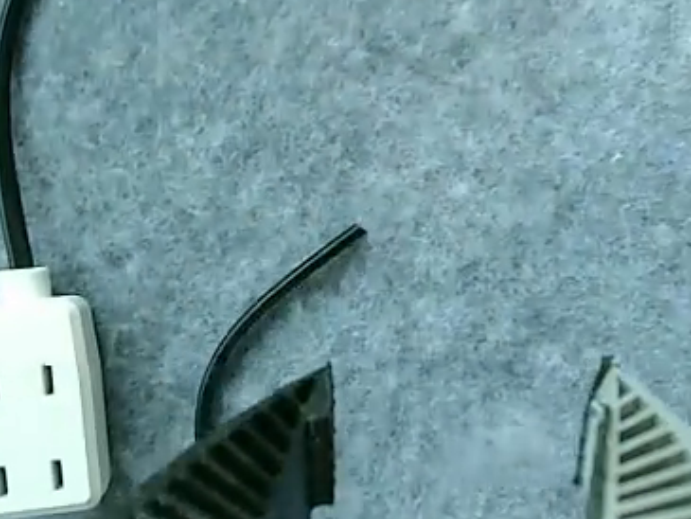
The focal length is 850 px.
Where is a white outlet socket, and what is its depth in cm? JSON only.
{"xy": [31, 410], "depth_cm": 19.3}
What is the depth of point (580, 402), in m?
0.206
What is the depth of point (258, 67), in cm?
20.3
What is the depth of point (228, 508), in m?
0.099
